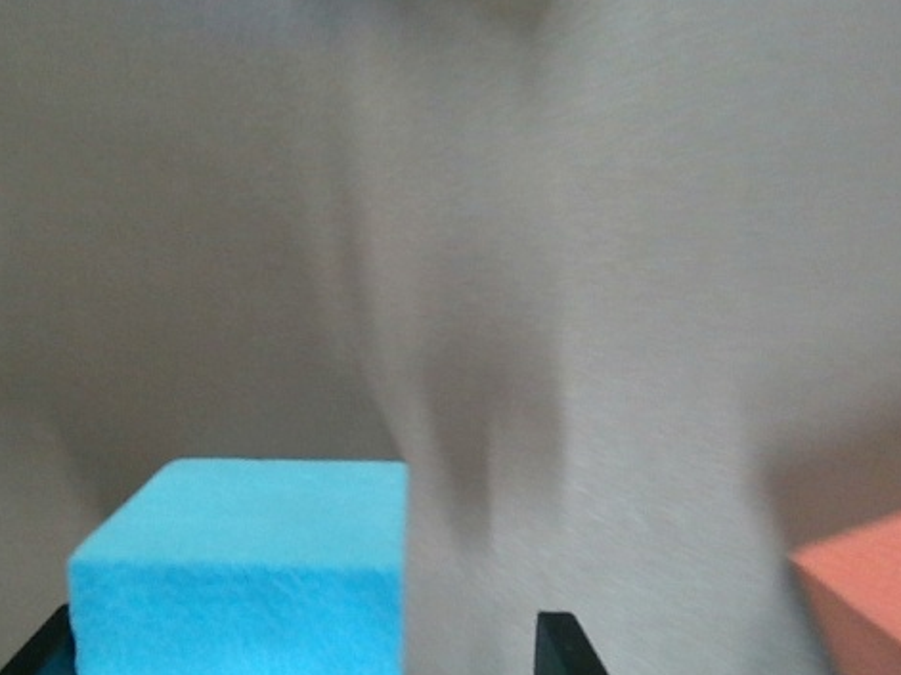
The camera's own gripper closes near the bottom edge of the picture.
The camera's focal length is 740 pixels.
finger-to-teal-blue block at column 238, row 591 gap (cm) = 5
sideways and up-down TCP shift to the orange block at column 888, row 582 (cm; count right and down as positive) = (+12, -2)
